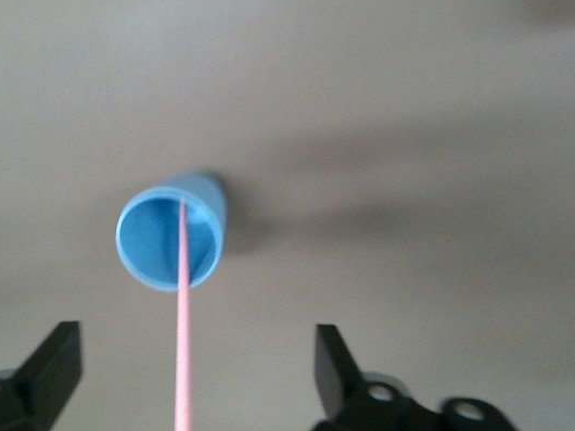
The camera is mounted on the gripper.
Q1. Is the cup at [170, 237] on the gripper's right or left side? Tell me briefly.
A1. In this image, the cup at [170, 237] sits on the gripper's left.

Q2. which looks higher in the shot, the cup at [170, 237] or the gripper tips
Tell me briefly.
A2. The cup at [170, 237] is higher in the shot.

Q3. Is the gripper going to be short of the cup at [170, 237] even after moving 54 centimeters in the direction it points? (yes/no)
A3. No.

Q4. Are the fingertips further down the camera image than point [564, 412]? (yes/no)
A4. No.

